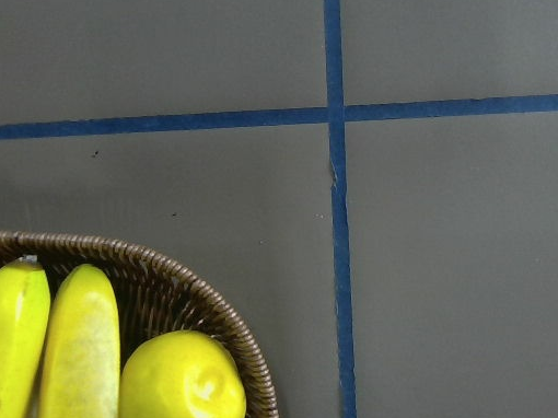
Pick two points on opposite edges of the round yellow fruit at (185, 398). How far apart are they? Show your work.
Physical span ≈ 6.8 cm
Edge pixels: (119, 398), (245, 398)
Span in pixels = 245 − 119 = 126 px
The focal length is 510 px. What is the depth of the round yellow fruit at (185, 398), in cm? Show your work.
Depth = focal length × physical span / span in pixels = 510 × 6.8 / 126 = 27.5 cm
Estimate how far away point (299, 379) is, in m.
0.342
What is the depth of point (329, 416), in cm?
34.3
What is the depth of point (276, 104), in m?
0.325
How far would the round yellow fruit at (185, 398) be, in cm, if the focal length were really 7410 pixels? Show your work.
Depth = focal length × physical span / span in pixels = 7410 × 6.8 / 126 = 399.9 cm
